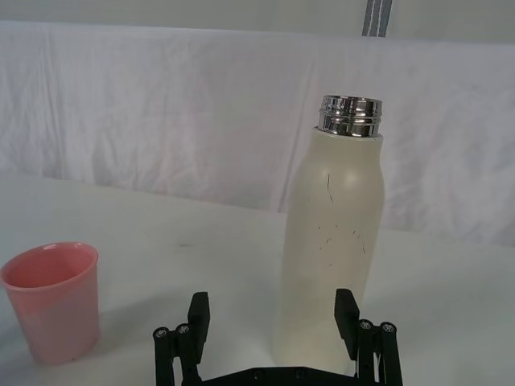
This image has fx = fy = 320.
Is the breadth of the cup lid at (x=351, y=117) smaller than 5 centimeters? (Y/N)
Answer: Y
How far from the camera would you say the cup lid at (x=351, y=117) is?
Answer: 19.5 centimeters
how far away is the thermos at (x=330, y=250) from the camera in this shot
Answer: 20.8 centimeters
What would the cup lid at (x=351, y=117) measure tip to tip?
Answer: 3.7 centimeters
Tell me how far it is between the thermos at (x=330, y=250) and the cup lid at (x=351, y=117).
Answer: 8.6 centimeters
